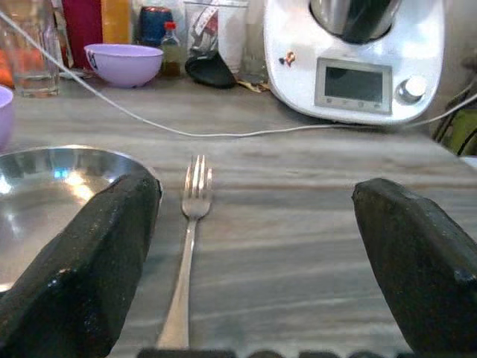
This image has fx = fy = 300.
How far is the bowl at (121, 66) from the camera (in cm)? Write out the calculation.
True size ≈ 11.6 cm
Edge pixels: (91, 66), (159, 66)
Size in the image = 159 - 91 = 68 px
Depth = focal length × true size / size in the image = 300 × 11.6 / 68 = 51.2 cm
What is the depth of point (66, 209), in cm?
23.0
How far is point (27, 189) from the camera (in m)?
0.23
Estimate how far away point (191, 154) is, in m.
0.34
